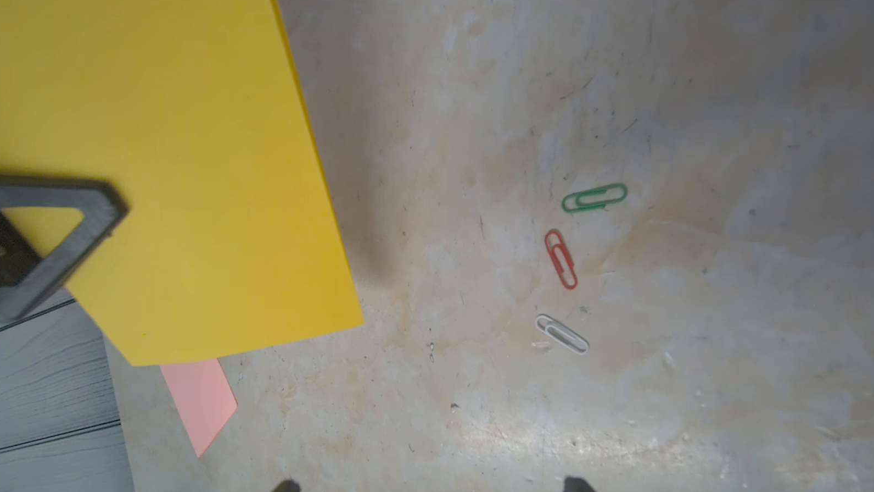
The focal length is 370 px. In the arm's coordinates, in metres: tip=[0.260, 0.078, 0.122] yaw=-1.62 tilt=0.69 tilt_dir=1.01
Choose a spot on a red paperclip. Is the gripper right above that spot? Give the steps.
Red paperclip: pixel (561, 260)
Going straight down, the gripper lands at: (565, 358)
Gap right in the image ≈ -0.004 m
Gap up in the image ≈ 0.046 m
Image right, in the arm's axes = (cos(yaw), sin(yaw)) = (cos(-1.62), sin(-1.62)) = (-0.049, -0.999)
Image up, in the arm's axes = (-sin(yaw), cos(yaw)) = (0.999, -0.049)
Move = gap right × image right + gap up × image up = -0.004 × (-0.049, -0.999) + 0.046 × (0.999, -0.049) = (0.046, 0.002) m
New position = tip + move = (0.260, 0.078) + (0.046, 0.002) = (0.306, 0.080) m
Distance to move = √(0.046² + 0.002²) = 0.046 m
Lined up (within 0.02 m)? 0.046 ≥ 0.02, so no
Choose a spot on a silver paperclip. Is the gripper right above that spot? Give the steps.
Silver paperclip: pixel (561, 332)
Going straight down, the gripper lands at: (565, 358)
Gap right in the image ≈ -0.003 m
Gap up in the image ≈ 0.012 m
Image right, in the arm's axes = (cos(yaw), sin(yaw)) = (cos(-1.62), sin(-1.62)) = (-0.049, -0.999)
Image up, in the arm's axes = (-sin(yaw), cos(yaw)) = (0.999, -0.049)
Move = gap right × image right + gap up × image up = -0.003 × (-0.049, -0.999) + 0.012 × (0.999, -0.049) = (0.012, 0.002) m
New position = tip + move = (0.260, 0.078) + (0.012, 0.002) = (0.272, 0.080) m
Distance to move = √(0.012² + 0.002²) = 0.012 m
Lined up (within 0.02 m)? 0.012 < 0.02, so yes
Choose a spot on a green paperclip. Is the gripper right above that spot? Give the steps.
Green paperclip: pixel (594, 197)
Going straight down, the gripper lands at: (565, 358)
Gap right in the image ≈ 0.008 m
Gap up in the image ≈ 0.074 m
Image right, in the arm's axes = (cos(yaw), sin(yaw)) = (cos(-1.62), sin(-1.62)) = (-0.049, -0.999)
Image up, in the arm's axes = (-sin(yaw), cos(yaw)) = (0.999, -0.049)
Move = gap right × image right + gap up × image up = 0.008 × (-0.049, -0.999) + 0.074 × (0.999, -0.049) = (0.074, -0.012) m
New position = tip + move = (0.260, 0.078) + (0.074, -0.012) = (0.334, 0.066) m
Distance to move = √(0.074² + (-0.012)²) = 0.075 m
Lined up (within 0.02 m)? 0.075 ≥ 0.02, so no
